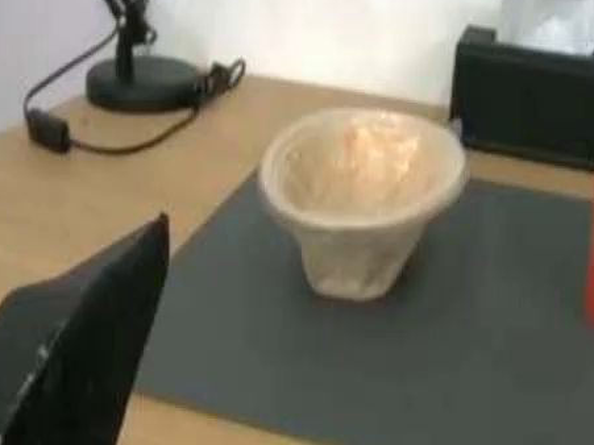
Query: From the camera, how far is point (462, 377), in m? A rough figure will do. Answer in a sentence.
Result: Seen from the camera, point (462, 377) lies at a depth of 0.40 metres.
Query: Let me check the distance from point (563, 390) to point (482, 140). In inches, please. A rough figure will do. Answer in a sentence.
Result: The segment joining point (563, 390) and point (482, 140) has a length of 15 inches.
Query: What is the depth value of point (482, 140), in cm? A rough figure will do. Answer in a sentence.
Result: The estimated depth of point (482, 140) from the camera is 75 centimetres.
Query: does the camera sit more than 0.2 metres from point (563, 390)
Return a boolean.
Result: True
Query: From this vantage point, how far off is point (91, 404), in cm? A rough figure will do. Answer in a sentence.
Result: From the viewpoint of this photo, point (91, 404) is 10 centimetres away.
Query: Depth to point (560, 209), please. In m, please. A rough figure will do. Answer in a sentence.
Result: Along the camera's viewing axis, point (560, 209) is 0.62 metres out.
